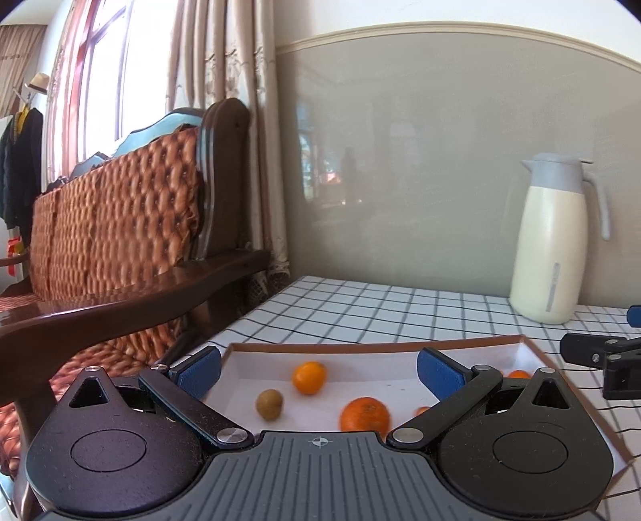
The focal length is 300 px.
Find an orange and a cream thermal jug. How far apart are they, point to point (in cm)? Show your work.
Orange: at (310, 375), depth ≈ 27.8 cm
Cream thermal jug: at (553, 236), depth ≈ 35.2 cm
Gap in the image plane ≈ 39.4 cm
Depth gap = 35.2 − 27.8 = 7.4 cm
Total distance = √(gap in the image plane² + depth gap²) = √(39.4² + 7.4²) = 40.1 cm
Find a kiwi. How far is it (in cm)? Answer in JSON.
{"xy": [270, 400], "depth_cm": 24.6}
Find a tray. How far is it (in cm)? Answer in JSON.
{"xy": [381, 371], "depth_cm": 29.6}
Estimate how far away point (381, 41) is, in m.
0.483
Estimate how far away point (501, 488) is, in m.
0.038
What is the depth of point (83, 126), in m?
1.209
